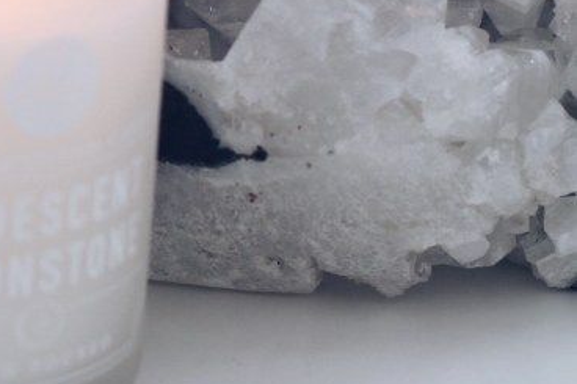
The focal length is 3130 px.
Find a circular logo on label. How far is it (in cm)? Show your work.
Location: (52, 86)
Endpoints: (22, 130), (83, 43)
Size in the image = sqrt((83 - 22)**2 + (130 - 43)**2) = 106 px
Actual size ~ 1.8 cm
Depth = focal length * actual size / size in the image = 3130 * 1.8 / 106 = 53.2 cm
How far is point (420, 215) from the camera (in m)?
0.594
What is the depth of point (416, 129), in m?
0.592
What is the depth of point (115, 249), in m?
0.553
